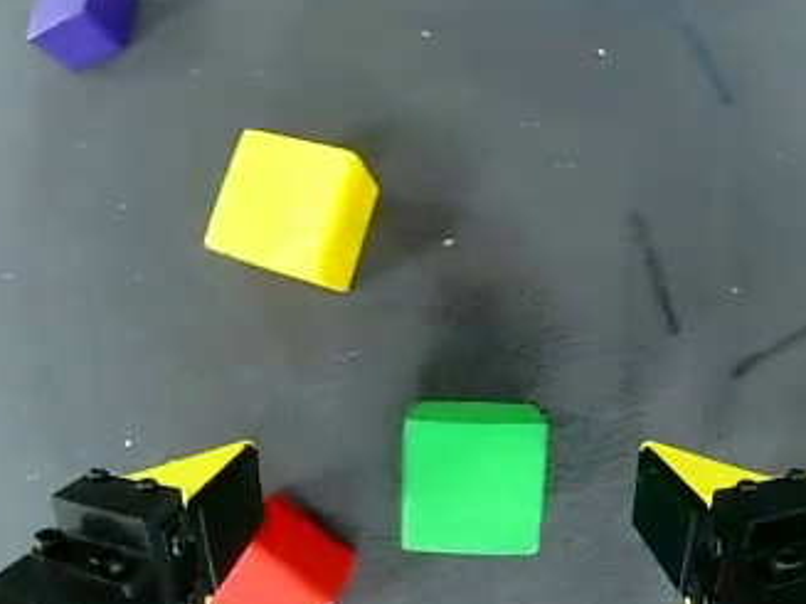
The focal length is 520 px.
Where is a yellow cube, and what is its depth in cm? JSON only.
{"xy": [294, 200], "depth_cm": 11.1}
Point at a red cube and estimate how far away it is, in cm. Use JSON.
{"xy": [289, 575], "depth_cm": 9.9}
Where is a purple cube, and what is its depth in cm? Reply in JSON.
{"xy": [82, 20], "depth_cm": 12.7}
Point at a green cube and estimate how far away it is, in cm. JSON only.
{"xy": [476, 457], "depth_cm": 10.1}
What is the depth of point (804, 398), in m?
0.129
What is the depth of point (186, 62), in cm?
15.0
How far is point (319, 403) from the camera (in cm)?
13.4
